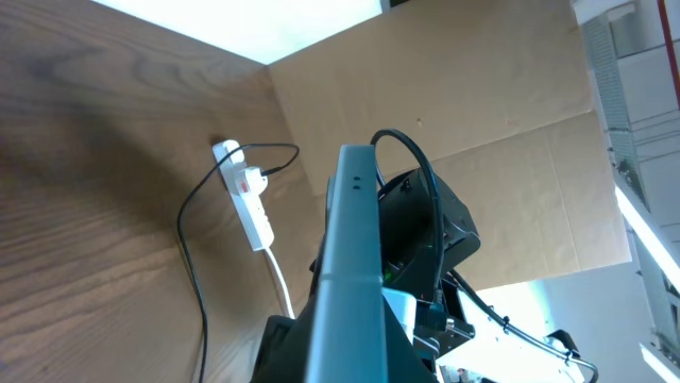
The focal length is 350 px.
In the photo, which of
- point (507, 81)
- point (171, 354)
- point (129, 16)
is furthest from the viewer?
point (507, 81)

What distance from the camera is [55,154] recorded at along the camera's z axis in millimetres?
336

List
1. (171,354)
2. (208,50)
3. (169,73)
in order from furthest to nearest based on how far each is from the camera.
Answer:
(208,50) > (169,73) > (171,354)

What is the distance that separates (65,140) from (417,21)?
31.88 inches

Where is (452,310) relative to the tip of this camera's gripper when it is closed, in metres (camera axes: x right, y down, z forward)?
(0.094, 0.067, 0.198)

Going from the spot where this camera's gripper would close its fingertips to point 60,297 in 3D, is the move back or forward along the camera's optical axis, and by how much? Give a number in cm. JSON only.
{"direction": "forward", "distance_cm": 20.7}

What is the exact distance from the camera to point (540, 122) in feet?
2.846

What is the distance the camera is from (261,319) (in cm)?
59.7

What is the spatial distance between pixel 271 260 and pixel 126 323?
0.319 meters

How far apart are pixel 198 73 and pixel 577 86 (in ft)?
2.826

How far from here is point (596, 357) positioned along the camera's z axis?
3676mm

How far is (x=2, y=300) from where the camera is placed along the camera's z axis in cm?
26.5

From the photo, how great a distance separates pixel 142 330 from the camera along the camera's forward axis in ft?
1.219

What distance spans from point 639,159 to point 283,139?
11.130 feet

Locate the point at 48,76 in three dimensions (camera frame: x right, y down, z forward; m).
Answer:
(-0.304, -0.120, 0.353)

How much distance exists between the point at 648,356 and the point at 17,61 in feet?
16.426

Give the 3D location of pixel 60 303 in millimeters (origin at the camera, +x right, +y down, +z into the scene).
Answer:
(-249, 98, 301)

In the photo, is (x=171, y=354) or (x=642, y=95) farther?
(x=642, y=95)

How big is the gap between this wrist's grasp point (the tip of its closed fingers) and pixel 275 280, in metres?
0.617

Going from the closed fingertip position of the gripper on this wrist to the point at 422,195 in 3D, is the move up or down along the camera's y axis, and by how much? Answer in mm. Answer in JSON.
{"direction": "up", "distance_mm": 32}

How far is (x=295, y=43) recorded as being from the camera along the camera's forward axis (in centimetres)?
89.7

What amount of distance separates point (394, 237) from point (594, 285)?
4313 mm

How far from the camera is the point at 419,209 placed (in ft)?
0.720

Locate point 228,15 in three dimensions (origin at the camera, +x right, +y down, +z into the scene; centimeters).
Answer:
(-20.5, -31.8, 61.6)

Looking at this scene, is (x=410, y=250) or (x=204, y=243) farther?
(x=204, y=243)

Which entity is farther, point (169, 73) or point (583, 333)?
point (583, 333)

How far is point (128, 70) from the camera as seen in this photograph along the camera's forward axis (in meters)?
0.462
